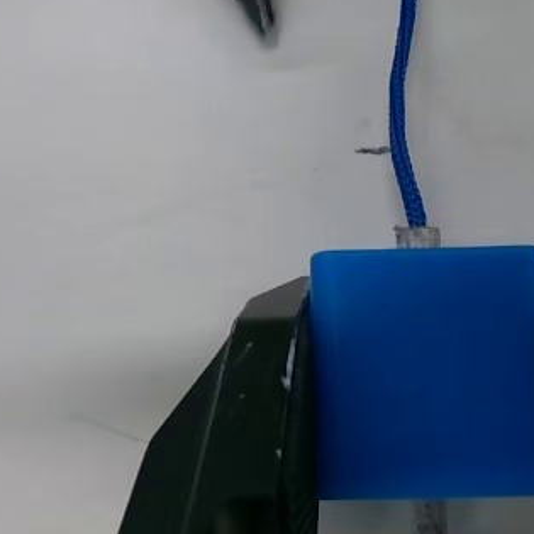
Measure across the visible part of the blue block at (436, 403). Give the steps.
Physical span: about 2.9 cm
Edge pixels: (432, 247), (439, 496)
Span in the image = sqrt((439 - 432)^2 + (496 - 247)^2) = 249 px
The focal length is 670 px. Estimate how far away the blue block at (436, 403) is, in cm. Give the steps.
Depth = focal length * physical span / span in the image = 670 * 2.9 / 249 = 7.8 cm
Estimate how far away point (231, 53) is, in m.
0.113
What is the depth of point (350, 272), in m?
0.082
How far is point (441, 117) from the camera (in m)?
0.109
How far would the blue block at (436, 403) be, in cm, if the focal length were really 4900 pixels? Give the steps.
Depth = focal length * physical span / span in the image = 4900 * 2.9 / 249 = 57.1 cm
